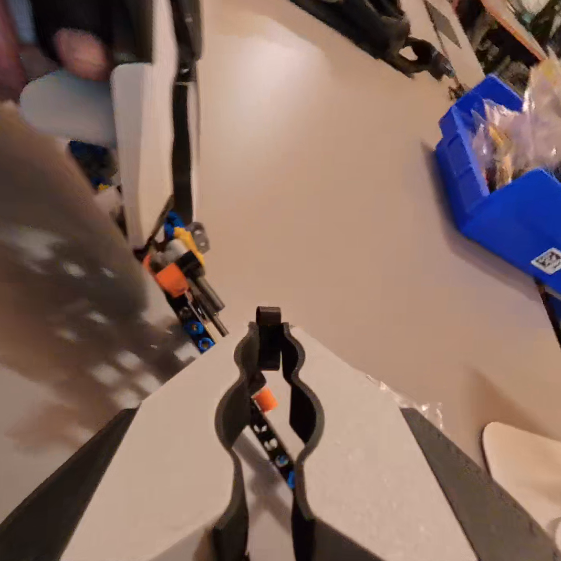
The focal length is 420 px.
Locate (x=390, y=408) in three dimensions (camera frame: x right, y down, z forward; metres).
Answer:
(0.024, 0.030, 0.091)

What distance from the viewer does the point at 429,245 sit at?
0.484 m

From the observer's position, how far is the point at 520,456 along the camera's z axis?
331 millimetres

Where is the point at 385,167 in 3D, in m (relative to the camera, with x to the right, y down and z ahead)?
(0.123, -0.124, 0.547)

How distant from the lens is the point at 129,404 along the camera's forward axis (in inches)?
7.84

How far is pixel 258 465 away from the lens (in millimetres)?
212

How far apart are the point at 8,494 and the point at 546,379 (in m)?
0.486

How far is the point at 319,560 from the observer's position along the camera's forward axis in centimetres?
6.4

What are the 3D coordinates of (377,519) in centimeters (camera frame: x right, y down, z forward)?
(1.6, 4.0, 6.3)

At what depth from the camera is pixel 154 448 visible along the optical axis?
0.077m

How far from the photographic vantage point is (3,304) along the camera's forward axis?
201mm

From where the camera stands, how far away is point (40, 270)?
222 mm

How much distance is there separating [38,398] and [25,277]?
0.067 metres

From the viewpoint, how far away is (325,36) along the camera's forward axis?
71.9cm

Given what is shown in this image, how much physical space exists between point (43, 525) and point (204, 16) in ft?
1.832
